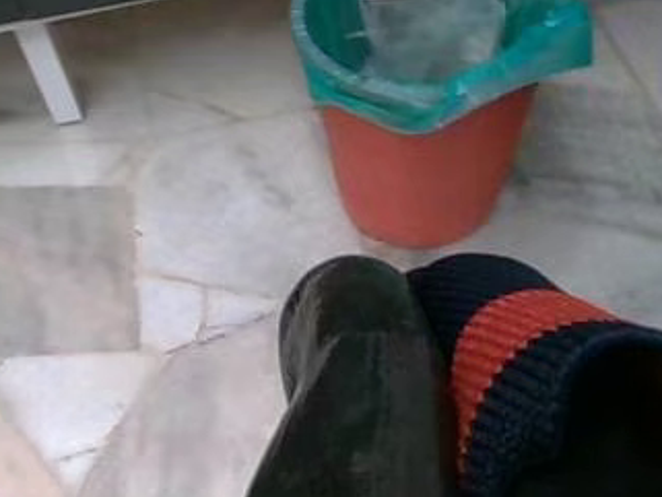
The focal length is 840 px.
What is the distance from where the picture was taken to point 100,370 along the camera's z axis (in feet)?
2.872

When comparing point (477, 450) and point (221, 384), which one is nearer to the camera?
point (477, 450)

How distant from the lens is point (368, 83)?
0.743 m

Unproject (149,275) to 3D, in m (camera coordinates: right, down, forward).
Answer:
(-0.208, 0.030, 0.946)

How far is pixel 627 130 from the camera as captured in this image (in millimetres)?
1033

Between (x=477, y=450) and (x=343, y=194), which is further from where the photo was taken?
(x=343, y=194)

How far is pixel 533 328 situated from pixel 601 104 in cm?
106.2

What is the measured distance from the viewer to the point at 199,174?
1.036 metres

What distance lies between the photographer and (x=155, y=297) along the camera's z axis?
0.926m

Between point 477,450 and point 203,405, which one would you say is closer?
point 477,450

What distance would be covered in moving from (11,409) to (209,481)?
9.18 inches

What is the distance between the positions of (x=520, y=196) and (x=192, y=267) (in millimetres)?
387

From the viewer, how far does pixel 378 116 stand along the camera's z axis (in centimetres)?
74.9

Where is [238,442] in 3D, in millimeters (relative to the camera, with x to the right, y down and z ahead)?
(-93, 192, 817)

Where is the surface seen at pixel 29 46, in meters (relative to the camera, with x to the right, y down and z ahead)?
(-0.359, -0.241, 0.996)

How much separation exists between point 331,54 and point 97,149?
37.7 centimetres

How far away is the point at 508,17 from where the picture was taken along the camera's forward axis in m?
0.826

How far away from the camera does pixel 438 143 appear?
2.613ft

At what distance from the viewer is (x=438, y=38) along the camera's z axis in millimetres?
784

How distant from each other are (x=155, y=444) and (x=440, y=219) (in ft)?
1.238
